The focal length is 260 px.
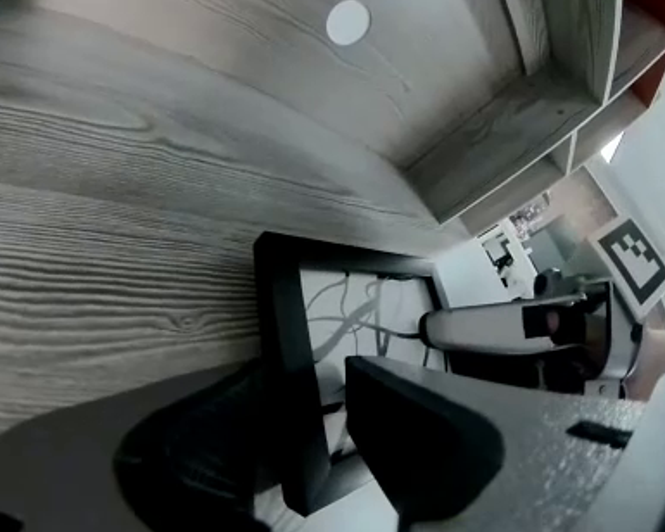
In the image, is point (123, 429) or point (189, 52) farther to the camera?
point (189, 52)

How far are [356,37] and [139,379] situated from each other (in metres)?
0.325

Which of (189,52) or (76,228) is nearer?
(76,228)

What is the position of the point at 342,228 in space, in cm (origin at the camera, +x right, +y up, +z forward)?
(0.9, 3.0, 21.1)

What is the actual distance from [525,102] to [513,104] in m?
0.020

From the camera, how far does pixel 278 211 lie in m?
0.163

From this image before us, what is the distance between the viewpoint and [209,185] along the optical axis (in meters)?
0.131

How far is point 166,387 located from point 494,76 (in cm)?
51.5

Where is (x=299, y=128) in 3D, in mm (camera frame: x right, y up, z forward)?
(-32, 144, 247)

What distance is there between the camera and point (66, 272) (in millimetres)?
64

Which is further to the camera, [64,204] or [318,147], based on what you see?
[318,147]

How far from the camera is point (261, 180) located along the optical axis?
6.50 inches

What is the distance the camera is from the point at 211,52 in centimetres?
17.5

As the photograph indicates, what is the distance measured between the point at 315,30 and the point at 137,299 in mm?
273

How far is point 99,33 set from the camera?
0.104 m

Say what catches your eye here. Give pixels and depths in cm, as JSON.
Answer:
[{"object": "white round disc", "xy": [348, 23], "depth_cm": 19.6}]

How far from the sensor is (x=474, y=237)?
0.638m

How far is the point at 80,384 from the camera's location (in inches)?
2.20
